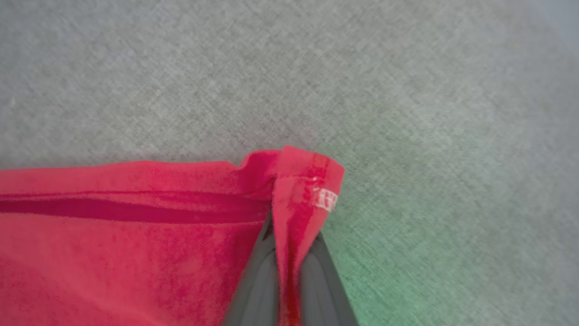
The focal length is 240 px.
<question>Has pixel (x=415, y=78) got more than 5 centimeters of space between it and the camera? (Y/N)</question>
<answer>Y</answer>
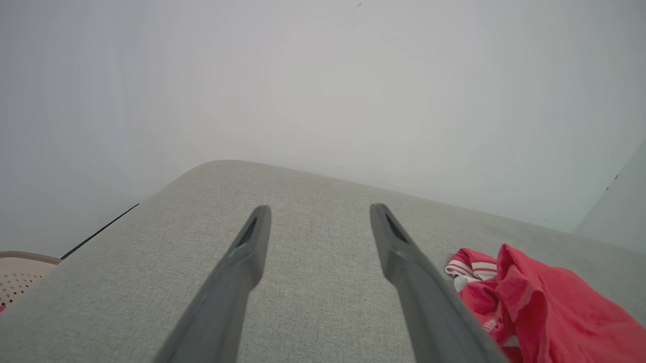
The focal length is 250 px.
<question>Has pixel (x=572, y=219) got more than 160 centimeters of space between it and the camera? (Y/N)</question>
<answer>N</answer>
